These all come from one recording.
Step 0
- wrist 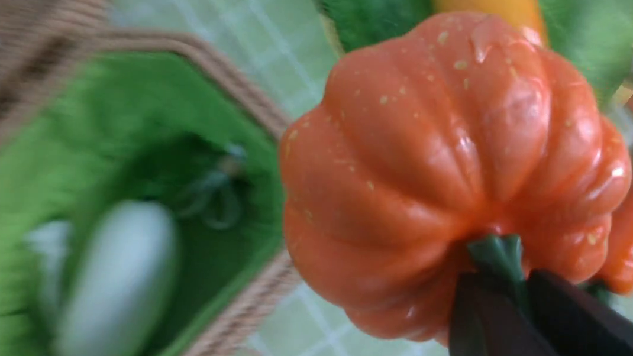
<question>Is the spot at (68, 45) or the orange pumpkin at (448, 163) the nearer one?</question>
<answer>The orange pumpkin at (448, 163).</answer>
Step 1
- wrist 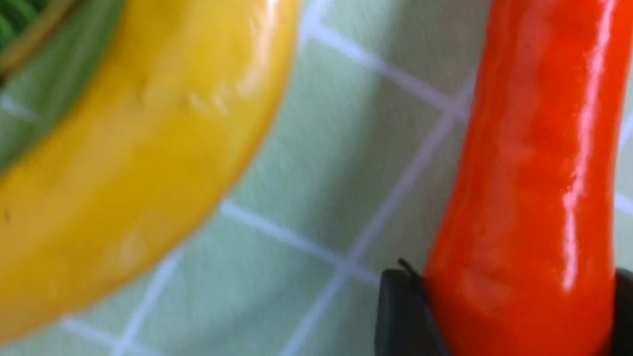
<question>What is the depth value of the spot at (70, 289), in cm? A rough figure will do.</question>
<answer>11 centimetres.</answer>
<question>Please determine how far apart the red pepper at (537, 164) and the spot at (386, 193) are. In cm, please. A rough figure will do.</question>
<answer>4 centimetres.</answer>
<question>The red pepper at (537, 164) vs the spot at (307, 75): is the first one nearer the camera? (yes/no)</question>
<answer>Yes.</answer>
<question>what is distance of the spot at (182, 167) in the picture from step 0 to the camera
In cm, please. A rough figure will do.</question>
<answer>36 centimetres.</answer>
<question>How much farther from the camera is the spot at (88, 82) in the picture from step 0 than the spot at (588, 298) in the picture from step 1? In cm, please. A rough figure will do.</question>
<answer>19 centimetres.</answer>
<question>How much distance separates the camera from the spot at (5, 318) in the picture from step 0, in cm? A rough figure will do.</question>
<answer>34 centimetres.</answer>
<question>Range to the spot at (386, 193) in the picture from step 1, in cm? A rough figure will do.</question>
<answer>14 centimetres.</answer>
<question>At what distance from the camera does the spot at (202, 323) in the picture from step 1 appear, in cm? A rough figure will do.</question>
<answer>15 centimetres.</answer>
